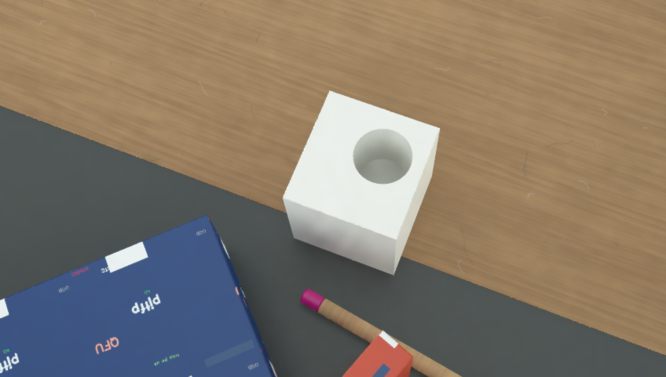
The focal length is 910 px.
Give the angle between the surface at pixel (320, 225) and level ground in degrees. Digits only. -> 90
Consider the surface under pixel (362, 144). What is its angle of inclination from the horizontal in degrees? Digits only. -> 90
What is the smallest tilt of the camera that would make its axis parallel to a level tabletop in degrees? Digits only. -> 70
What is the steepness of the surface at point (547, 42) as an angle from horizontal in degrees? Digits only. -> 0
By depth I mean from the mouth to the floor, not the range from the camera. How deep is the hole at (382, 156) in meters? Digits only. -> 0.05
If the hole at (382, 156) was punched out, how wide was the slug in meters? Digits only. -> 0.03
